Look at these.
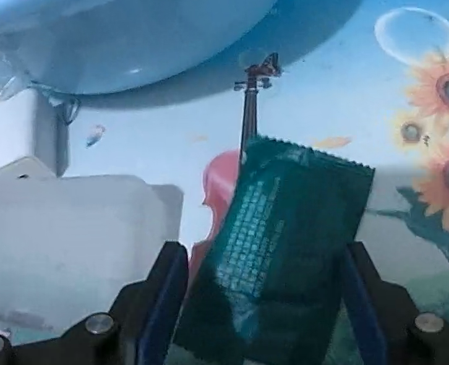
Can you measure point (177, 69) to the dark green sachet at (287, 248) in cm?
9.7
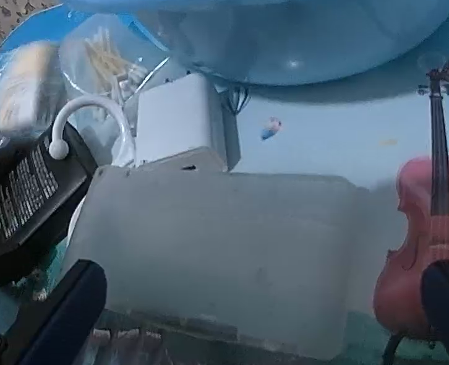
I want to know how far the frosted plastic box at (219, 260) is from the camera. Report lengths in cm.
12.3
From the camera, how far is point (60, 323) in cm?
8.2
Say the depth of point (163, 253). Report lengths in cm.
13.1
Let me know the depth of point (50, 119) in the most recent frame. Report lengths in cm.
24.2
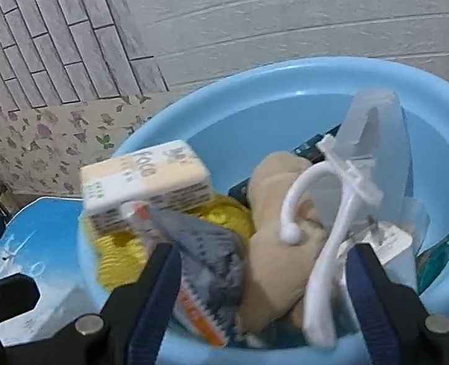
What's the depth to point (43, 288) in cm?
33.0
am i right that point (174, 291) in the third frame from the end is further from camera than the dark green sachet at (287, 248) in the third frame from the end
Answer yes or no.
no
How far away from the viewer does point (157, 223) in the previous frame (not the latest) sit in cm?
13.8
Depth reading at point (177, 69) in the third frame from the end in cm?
17.2
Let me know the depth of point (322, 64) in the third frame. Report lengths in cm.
28.4
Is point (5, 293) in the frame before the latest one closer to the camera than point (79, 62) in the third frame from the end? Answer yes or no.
no
